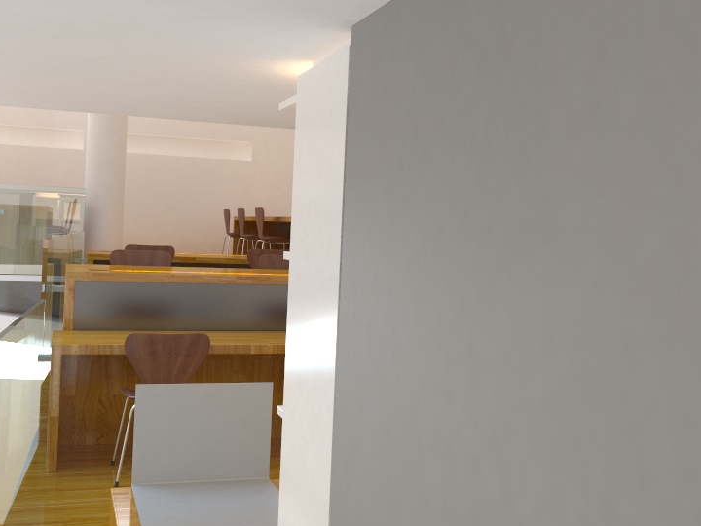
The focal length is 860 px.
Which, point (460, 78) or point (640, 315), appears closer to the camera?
point (640, 315)

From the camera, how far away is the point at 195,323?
4814 millimetres

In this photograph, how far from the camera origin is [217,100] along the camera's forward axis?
7.84ft

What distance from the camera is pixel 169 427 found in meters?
2.88

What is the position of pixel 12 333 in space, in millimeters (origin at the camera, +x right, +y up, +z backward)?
(-1313, -273, -3361)

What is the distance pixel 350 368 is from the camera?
1386mm

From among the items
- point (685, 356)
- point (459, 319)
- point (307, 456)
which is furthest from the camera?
point (307, 456)

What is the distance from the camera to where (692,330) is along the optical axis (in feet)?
2.10

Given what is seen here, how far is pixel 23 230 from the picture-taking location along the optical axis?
7407 millimetres

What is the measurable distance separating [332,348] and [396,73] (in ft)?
1.65

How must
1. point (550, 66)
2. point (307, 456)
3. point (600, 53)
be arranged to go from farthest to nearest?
point (307, 456), point (550, 66), point (600, 53)

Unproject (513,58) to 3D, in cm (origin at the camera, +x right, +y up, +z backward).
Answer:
(17, 22, -90)

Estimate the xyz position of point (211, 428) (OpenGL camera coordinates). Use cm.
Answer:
(-47, -55, -292)

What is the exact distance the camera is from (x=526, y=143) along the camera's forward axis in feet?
2.87

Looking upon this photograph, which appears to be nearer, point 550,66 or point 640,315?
point 640,315

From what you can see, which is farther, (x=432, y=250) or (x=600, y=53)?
(x=432, y=250)

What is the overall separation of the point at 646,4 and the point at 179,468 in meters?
2.51

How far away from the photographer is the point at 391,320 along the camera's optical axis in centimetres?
122

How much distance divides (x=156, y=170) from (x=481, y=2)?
10.8 meters

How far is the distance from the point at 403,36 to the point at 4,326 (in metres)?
6.91

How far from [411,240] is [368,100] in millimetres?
292

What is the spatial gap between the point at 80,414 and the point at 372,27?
12.3 ft

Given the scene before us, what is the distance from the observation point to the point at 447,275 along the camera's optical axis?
1.05 meters
